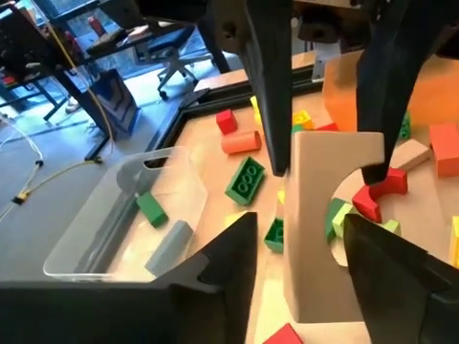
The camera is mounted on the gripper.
### Relative to my fingertips, how far to the side is the orange block near (449, 151), in cm?
The horizontal offset in the image from the tool tip to the orange block near (449, 151) is 19.1 cm right.

### Is the small yellow block near (301, 118) to your left, gripper-wise?
No

